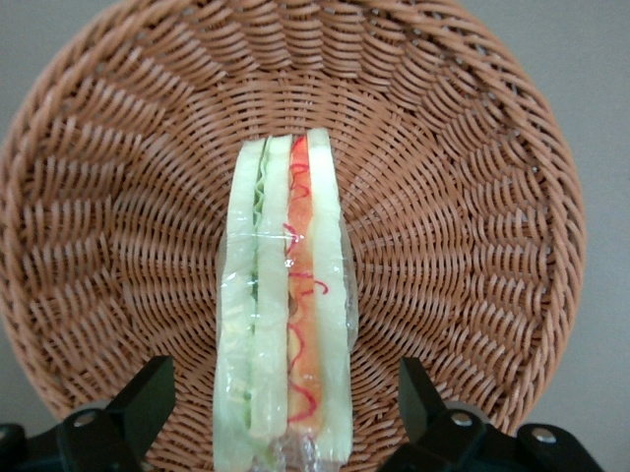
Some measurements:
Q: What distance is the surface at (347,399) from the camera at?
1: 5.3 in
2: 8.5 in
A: 1
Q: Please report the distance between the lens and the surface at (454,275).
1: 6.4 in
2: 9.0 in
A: 2
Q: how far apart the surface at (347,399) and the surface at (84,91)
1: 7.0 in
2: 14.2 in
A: 1
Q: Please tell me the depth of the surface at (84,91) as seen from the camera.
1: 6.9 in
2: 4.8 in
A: 1
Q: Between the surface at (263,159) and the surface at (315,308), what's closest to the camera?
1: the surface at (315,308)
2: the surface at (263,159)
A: 1
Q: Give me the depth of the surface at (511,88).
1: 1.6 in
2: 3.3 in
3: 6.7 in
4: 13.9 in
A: 3
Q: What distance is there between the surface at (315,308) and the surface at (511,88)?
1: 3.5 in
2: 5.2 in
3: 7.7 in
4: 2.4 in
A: 2
